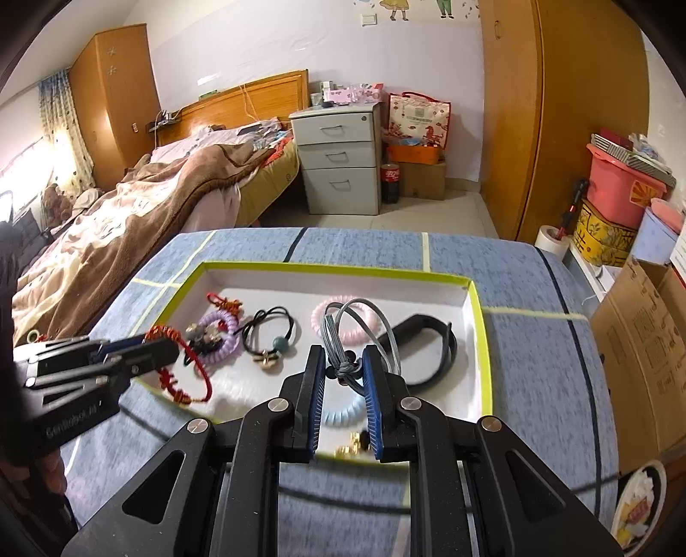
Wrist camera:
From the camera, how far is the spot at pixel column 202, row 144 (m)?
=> ~1.298 meters
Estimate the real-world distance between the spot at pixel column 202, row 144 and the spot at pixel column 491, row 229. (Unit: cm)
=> ~174.7 centimeters
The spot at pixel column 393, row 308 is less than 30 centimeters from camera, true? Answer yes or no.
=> yes
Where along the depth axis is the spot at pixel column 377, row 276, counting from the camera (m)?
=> ~0.225 meters
